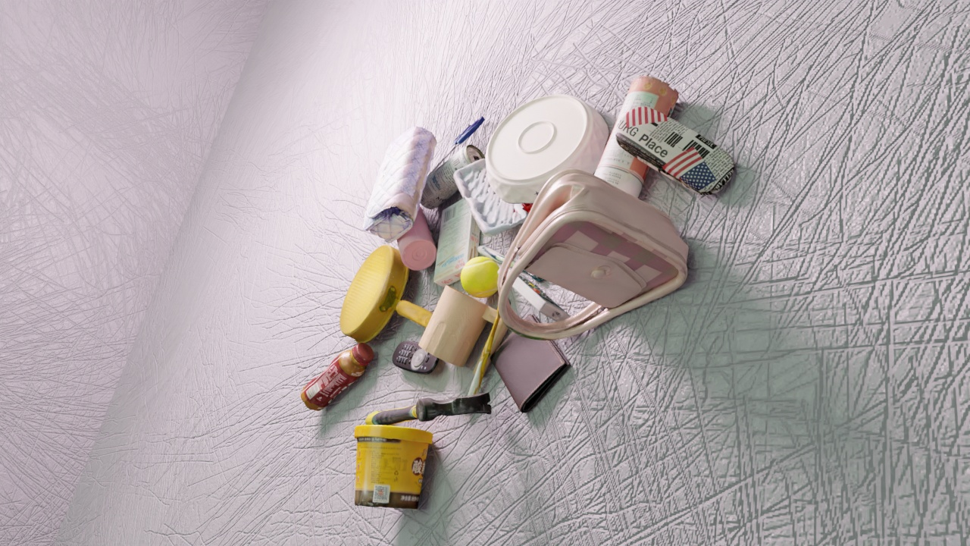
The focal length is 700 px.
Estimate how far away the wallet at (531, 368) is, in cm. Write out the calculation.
Opposite edges: (556, 344), (510, 395)
True span across the line of sight ≈ 9.7 cm
Apparent span = √((556 − 510)² + (395 − 344)²) = 69 px
Depth = focal length × true span / apparent span = 700 × 9.7 / 69 = 98.4 cm
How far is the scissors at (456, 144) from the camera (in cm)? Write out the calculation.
Opposite edges: (435, 165), (484, 118)
True span across the line of sight ≈ 13.0 cm
Apparent span = √((484 − 435)² + (165 − 118)²) = 68 px
Depth = focal length × true span / apparent span = 700 × 13.0 / 68 = 133.8 cm
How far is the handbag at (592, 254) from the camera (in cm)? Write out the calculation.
Opposite edges: (499, 267), (687, 266)
True span across the line of sight ≈ 23.4 cm
Apparent span = √((687 − 499)² + (267 − 266)²) = 188 px
Depth = focal length × true span / apparent span = 700 × 23.4 / 188 = 87.1 cm
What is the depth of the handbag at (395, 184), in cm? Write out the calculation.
Opposite edges: (420, 127), (382, 238)
True span across the line of sight ≈ 21.4 cm
Apparent span = √((420 − 382)² + (238 − 127)²) = 117 px
Depth = focal length × true span / apparent span = 700 × 21.4 / 117 = 128.0 cm
